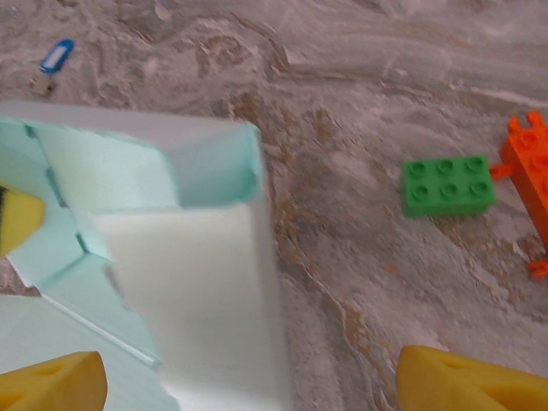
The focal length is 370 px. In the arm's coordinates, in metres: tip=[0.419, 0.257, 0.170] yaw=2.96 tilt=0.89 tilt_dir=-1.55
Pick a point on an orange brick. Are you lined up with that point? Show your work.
Orange brick: at (529, 175)
Spot straight below the gripper: (270, 371)
Gap right in the image ≈ 0.139 m
Gap up in the image ≈ 0.106 m
Image right, in the arm's axes = (cos(yaw), sin(yaw)) = (cos(2.96), sin(2.96)) = (-0.984, 0.181)
Image up, in the arm's axes = (-sin(yaw), cos(yaw)) = (-0.181, -0.984)
Move = gap right × image right + gap up × image up = 0.139 × (-0.984, 0.181) + 0.106 × (-0.181, -0.984) = (-0.156, -0.079) m
New position = tip + move = (0.419, 0.257) + (-0.156, -0.079) = (0.263, 0.178) m
Length of the move = √((-0.156)² + (-0.079)²) = 0.175 m
Lined up (within 0.02 m)? 0.175 ≥ 0.02, so no
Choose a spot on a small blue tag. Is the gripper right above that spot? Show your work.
Small blue tag: at (55, 57)
Spot straight below the gripper: (270, 371)
Gap right in the image ≈ -0.238 m
Gap up in the image ≈ 0.319 m
Image right, in the arm's axes = (cos(yaw), sin(yaw)) = (cos(2.96), sin(2.96)) = (-0.984, 0.181)
Image up, in the arm's axes = (-sin(yaw), cos(yaw)) = (-0.181, -0.984)
Move = gap right × image right + gap up × image up = -0.238 × (-0.984, 0.181) + 0.319 × (-0.181, -0.984) = (0.176, -0.357) m
New position = tip + move = (0.419, 0.257) + (0.176, -0.357) = (0.595, -0.100) m
Length of the move = √(0.176² + (-0.357)²) = 0.398 m
Lined up (within 0.02 m)? 0.398 ≥ 0.02, so no
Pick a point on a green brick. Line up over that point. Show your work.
Green brick: at (449, 184)
Spot straight below the gripper: (270, 371)
Gap right in the image ≈ 0.095 m
Gap up in the image ≈ 0.105 m
Image right, in the arm's axes = (cos(yaw), sin(yaw)) = (cos(2.96), sin(2.96)) = (-0.984, 0.181)
Image up, in the arm's axes = (-sin(yaw), cos(yaw)) = (-0.181, -0.984)
Move = gap right × image right + gap up × image up = 0.095 × (-0.984, 0.181) + 0.105 × (-0.181, -0.984) = (-0.112, -0.086) m
New position = tip + move = (0.419, 0.257) + (-0.112, -0.086) = (0.307, 0.171) m
Length of the move = √((-0.112)² + (-0.086)²) = 0.141 m
Lined up before the move (within 0.02 m)? 0.141 ≥ 0.02, so no
